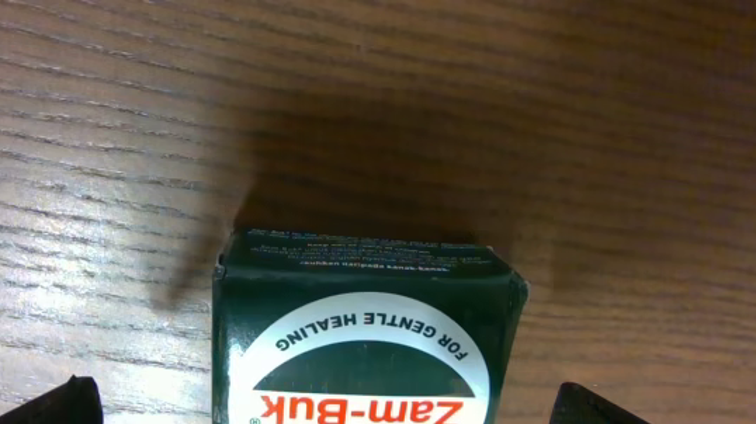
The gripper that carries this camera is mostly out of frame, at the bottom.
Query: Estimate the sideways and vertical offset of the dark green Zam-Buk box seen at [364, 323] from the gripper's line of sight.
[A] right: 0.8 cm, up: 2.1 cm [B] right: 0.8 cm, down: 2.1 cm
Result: A
